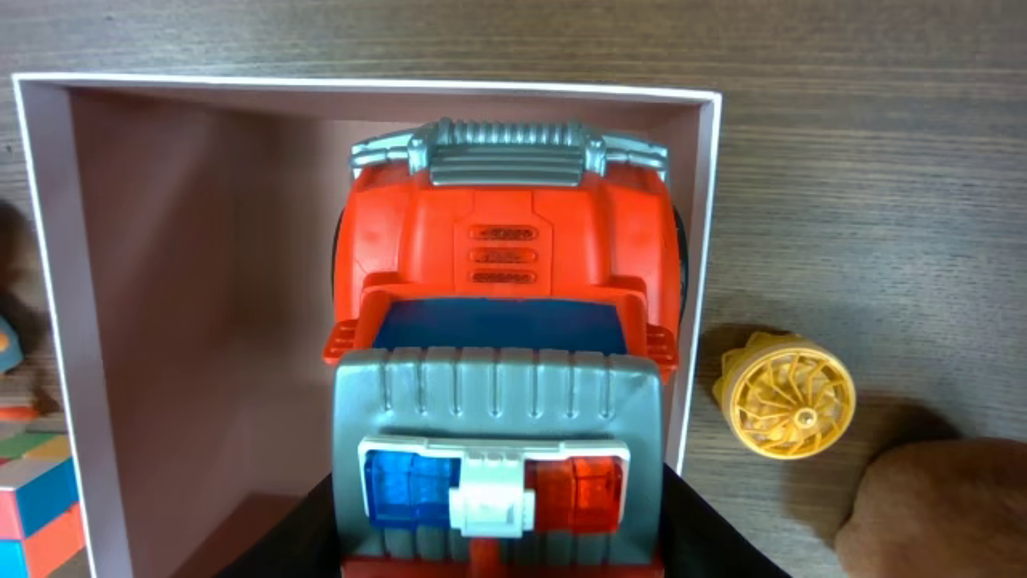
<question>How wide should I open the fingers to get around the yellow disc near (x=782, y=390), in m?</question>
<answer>About 0.05 metres across.</answer>
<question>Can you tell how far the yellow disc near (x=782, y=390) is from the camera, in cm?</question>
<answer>Roughly 21 centimetres.</answer>
